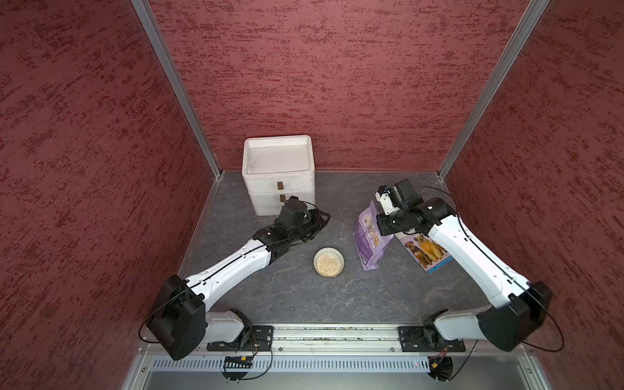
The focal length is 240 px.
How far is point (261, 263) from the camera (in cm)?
55.1
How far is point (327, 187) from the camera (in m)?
1.172
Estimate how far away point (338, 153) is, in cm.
117.7
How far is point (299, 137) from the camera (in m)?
0.975
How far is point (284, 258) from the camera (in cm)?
93.0
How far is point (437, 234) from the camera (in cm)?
50.8
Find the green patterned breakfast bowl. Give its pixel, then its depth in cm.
(328, 262), 86.6 cm
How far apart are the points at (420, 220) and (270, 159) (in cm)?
61.6
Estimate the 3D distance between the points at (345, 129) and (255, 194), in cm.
49.2
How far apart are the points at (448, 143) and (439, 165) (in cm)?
14.1
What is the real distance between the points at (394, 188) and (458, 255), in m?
0.212
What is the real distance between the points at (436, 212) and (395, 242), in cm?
48.4
